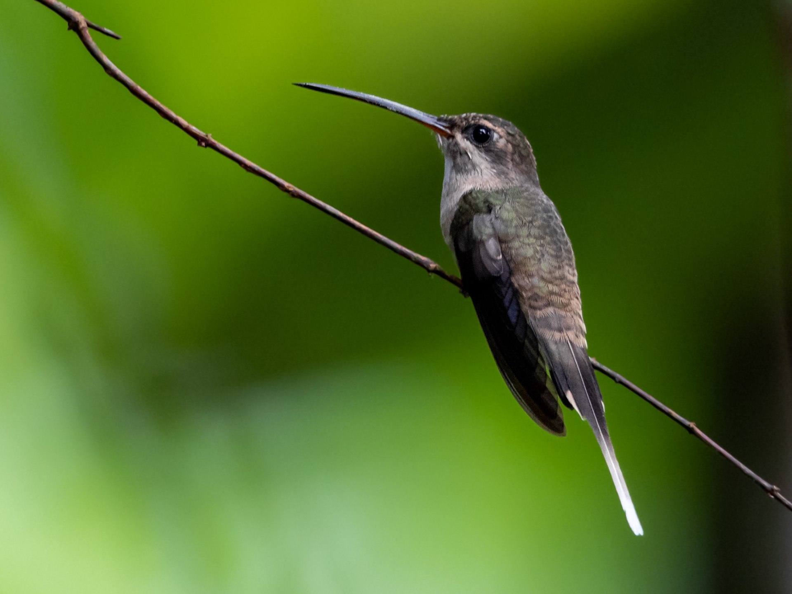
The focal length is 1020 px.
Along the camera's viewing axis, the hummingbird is 232 mm out.
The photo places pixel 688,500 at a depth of 278 mm.
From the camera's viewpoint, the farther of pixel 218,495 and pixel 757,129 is pixel 757,129.
